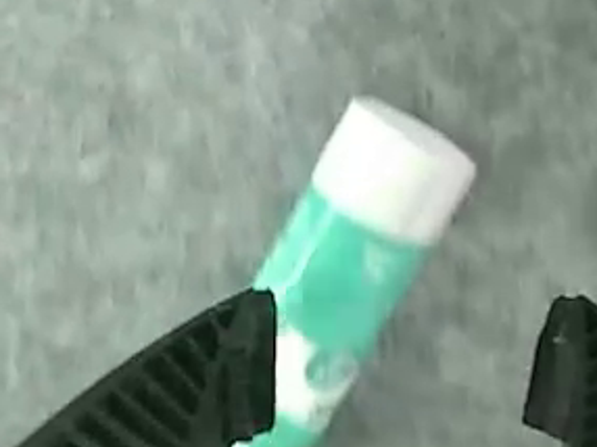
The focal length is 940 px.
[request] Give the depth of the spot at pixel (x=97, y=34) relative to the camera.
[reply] 145 mm
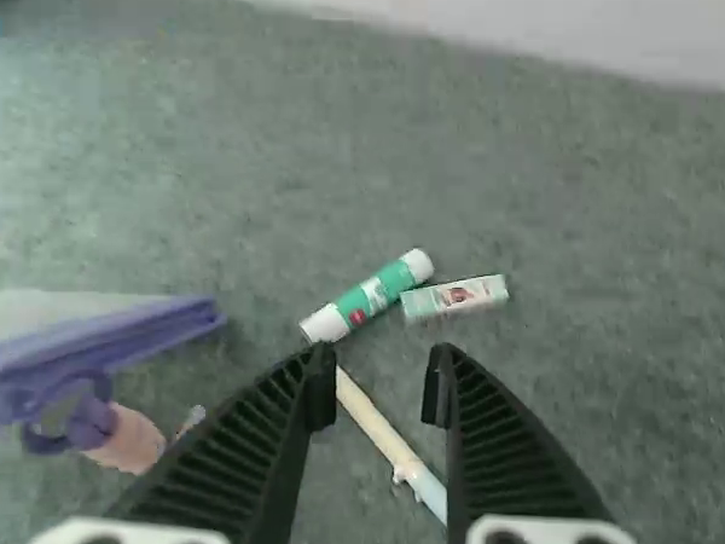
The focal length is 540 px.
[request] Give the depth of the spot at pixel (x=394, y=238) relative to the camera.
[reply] 343 mm
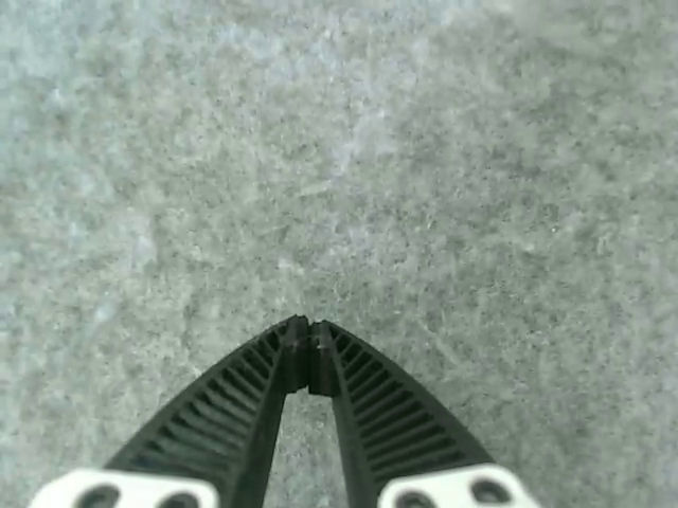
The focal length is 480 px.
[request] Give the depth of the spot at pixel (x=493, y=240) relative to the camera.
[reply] 140 mm
